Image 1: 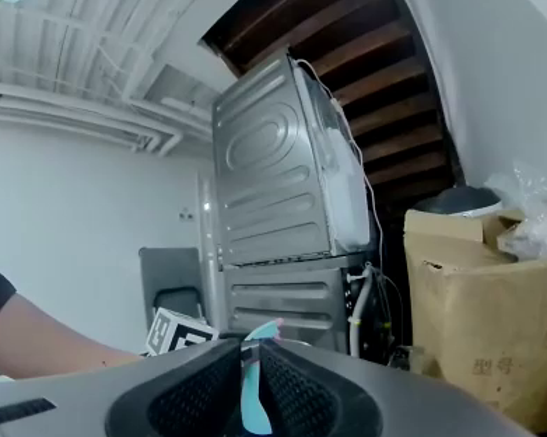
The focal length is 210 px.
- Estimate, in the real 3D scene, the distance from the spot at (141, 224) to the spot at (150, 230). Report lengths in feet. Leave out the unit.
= 0.3
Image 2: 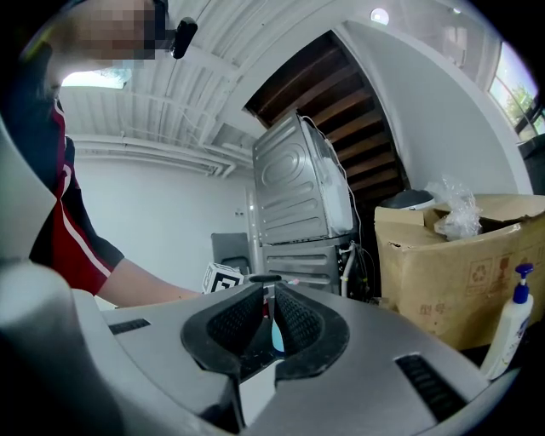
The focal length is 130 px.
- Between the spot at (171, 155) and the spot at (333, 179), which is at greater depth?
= spot at (171, 155)
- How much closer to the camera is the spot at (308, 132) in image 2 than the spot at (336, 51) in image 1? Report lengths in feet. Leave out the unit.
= 1.9
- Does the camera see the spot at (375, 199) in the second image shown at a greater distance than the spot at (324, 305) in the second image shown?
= Yes.
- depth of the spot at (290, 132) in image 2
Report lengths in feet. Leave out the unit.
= 2.4
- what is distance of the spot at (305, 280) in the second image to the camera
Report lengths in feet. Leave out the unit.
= 2.0
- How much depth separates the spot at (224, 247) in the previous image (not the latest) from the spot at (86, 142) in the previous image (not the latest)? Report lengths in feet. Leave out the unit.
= 2.5
